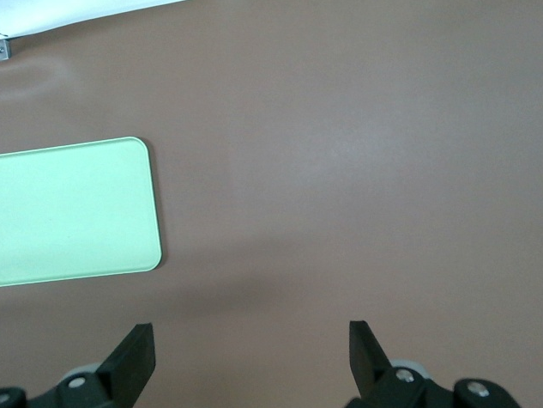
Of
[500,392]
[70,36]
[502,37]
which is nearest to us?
[500,392]

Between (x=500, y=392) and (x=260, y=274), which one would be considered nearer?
(x=500, y=392)

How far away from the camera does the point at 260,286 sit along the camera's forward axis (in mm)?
646

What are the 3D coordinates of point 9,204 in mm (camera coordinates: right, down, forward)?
(-533, 2, 671)

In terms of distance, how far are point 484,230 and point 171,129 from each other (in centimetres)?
62.4

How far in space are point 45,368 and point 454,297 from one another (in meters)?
0.83

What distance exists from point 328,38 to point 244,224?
385mm

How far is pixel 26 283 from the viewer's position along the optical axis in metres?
0.68

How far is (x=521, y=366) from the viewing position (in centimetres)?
61.3

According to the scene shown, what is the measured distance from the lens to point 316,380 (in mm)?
644

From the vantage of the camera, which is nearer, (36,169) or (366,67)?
(366,67)

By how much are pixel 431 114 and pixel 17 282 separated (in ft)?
2.90

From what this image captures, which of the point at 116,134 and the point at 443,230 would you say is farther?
the point at 116,134

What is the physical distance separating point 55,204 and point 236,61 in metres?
0.46

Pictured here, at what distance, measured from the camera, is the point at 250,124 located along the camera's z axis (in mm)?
636

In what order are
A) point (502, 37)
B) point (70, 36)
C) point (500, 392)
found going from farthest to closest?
point (70, 36) → point (502, 37) → point (500, 392)

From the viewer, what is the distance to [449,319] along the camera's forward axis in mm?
620

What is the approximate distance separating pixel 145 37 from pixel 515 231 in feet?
2.60

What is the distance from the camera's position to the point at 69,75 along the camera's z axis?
660mm

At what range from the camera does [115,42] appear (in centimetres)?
65.0

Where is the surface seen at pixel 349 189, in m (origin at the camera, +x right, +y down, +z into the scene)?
(0.147, -0.027, 0.626)

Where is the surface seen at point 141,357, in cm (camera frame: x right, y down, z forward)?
(-5.3, 6.3, 13.6)

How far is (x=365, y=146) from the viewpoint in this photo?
0.62 m
